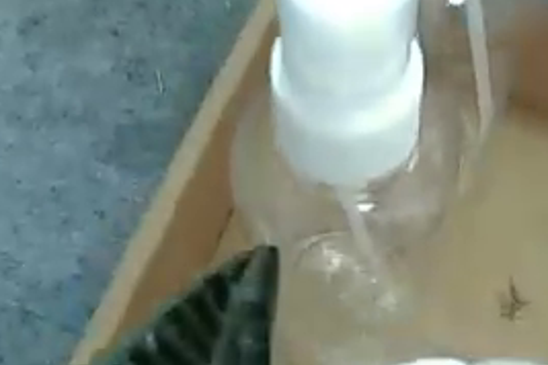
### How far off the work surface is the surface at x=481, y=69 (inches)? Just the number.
2.9

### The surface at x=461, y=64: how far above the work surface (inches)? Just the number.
3.0

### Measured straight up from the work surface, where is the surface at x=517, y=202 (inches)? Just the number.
0.0

